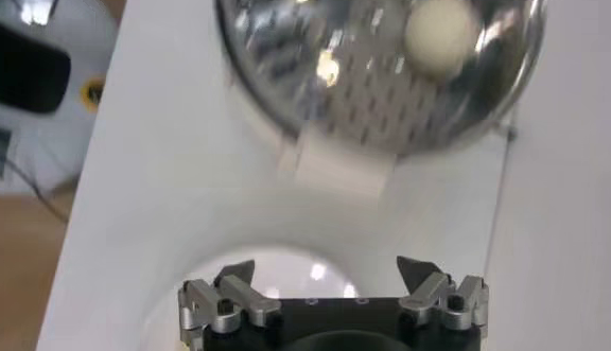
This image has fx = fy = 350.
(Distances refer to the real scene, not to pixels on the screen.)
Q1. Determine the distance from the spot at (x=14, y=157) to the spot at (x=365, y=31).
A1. Looks like 90.1cm.

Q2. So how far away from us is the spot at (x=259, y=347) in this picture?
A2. The depth is 13.3cm.

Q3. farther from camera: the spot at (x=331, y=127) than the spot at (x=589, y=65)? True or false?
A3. false

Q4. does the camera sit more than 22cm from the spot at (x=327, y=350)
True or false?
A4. false

